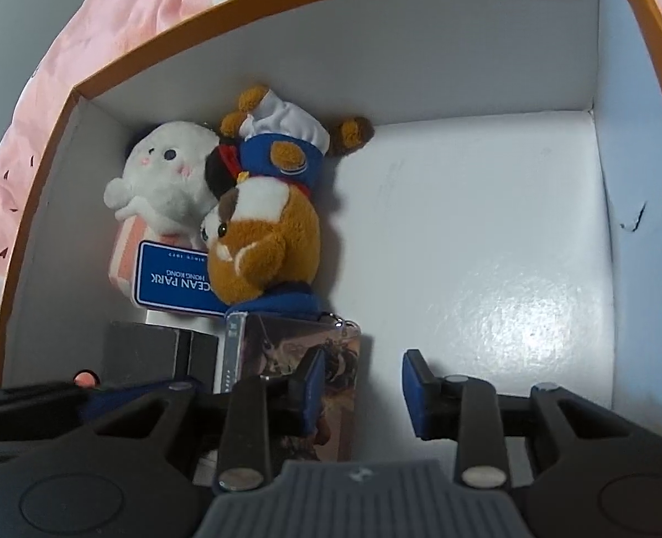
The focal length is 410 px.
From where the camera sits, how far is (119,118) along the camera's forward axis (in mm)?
243

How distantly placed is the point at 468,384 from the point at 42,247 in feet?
0.787

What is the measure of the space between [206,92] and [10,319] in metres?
0.174

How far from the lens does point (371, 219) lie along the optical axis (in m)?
0.223

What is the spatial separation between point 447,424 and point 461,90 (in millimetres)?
163

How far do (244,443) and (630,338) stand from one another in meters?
0.139

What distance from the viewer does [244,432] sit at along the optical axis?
2.88 inches

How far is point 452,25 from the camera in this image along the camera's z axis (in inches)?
5.75

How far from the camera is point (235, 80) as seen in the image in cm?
20.2

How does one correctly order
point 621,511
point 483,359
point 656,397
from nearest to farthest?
1. point 621,511
2. point 656,397
3. point 483,359

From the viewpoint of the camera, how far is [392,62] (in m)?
0.176

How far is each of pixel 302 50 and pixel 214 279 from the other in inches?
4.62

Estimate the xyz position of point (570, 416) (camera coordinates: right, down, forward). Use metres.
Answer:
(0.053, 0.034, 0.078)

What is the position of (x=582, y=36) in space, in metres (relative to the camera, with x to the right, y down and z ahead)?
(0.103, -0.097, 0.129)

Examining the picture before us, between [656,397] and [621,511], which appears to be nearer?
[621,511]

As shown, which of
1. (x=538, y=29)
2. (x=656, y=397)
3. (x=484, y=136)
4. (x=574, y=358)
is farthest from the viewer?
(x=484, y=136)

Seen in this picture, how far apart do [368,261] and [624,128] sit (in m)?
0.142

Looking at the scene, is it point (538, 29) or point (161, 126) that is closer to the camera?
point (538, 29)

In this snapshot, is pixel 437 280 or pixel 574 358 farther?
pixel 437 280

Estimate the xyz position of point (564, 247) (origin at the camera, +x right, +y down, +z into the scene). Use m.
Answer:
(0.109, -0.010, 0.173)

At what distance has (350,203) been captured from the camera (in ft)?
0.753

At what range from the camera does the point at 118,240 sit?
0.743 feet

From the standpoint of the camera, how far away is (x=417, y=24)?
0.491 ft
